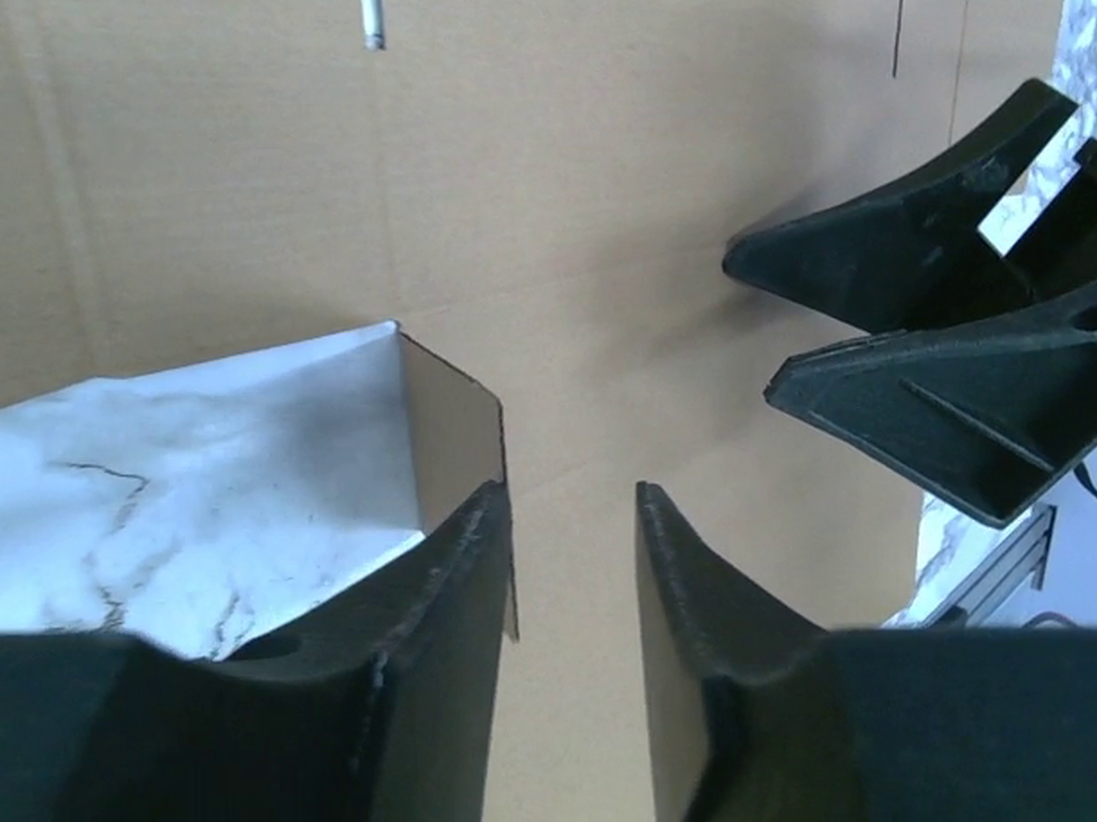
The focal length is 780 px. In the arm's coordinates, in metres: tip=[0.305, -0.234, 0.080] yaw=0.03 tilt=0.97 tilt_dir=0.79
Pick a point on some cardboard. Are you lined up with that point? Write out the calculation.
Cardboard: at (164, 184)
Where the gripper would land, going straight down: (383, 427)
Offset right in the picture ~ -0.043 m
Offset up in the picture ~ 0.058 m
Picture right, in the arm's axes = (cos(yaw), sin(yaw)) = (cos(0.03), sin(0.03)) = (1.000, 0.030)
Picture up, in the arm's axes = (-sin(yaw), cos(yaw)) = (-0.030, 1.000)
Move = offset right * picture right + offset up * picture up = -0.043 * (1.000, 0.030) + 0.058 * (-0.030, 1.000) = (-0.045, 0.057) m
New position = tip + move = (0.305, -0.234) + (-0.045, 0.057) = (0.260, -0.177) m
Distance to move = sqrt((-0.045)**2 + 0.057**2) = 0.073 m
Lined up (within 0.02 m)? 0.073 >= 0.02, so no
